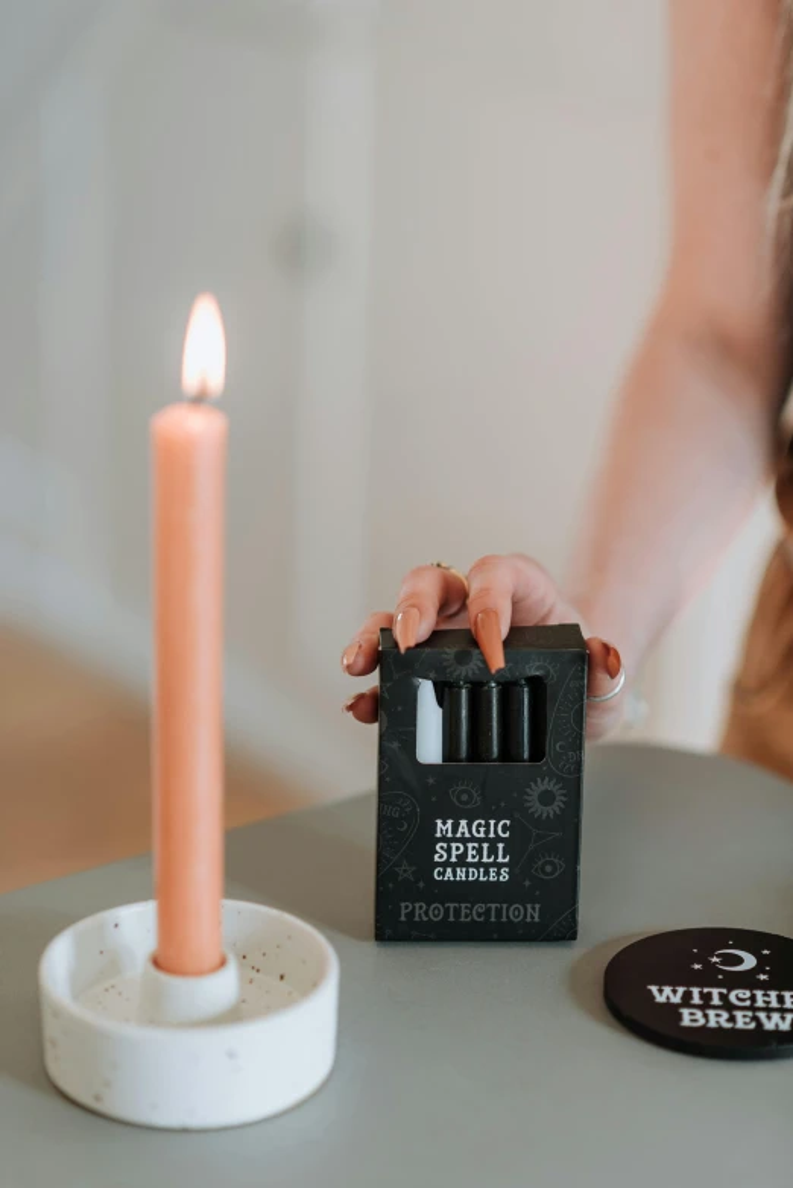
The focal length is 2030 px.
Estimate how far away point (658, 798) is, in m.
0.919
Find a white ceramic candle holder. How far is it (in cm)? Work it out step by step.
Location: (189, 1021)
Edges: (43, 1021), (334, 1018)
Size in pixels = √((334 − 43)² + (1021 − 1018)²) = 291 px
Real size ≈ 8.9 cm
Distance = focal length × real size ÷ size in pixels = 2030 × 8.9 ÷ 291 = 62.1 cm
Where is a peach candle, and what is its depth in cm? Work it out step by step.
Location: (187, 654)
Edges: (187, 973), (196, 298)
Size in pixels = √((196 − 187)² + (973 − 298)²) = 675 px
Real size ≈ 19.7 cm
Distance = focal length × real size ÷ size in pixels = 2030 × 19.7 ÷ 675 = 59.2 cm
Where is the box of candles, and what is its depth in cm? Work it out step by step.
Location: (482, 786)
Edges: (467, 938), (515, 628)
Size in pixels = √((515 − 467)² + (938 − 628)²) = 314 px
Real size ≈ 11.4 cm
Distance = focal length × real size ÷ size in pixels = 2030 × 11.4 ÷ 314 = 73.7 cm
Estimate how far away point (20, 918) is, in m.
0.751
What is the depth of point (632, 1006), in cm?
68.3
